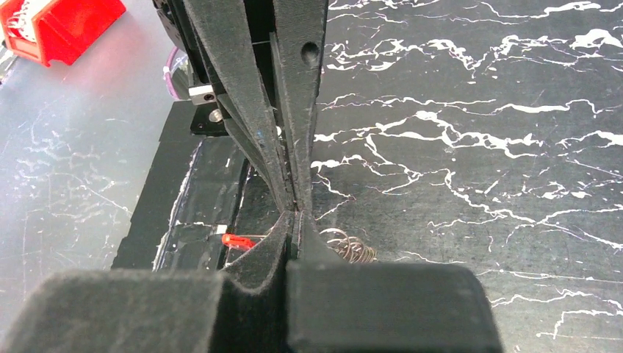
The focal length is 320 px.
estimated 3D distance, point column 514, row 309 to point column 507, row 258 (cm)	3.9
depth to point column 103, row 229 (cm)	35.3
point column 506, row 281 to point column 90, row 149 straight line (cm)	49.5
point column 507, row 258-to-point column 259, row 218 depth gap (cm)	6.5
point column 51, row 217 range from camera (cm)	38.0
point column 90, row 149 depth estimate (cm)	42.1
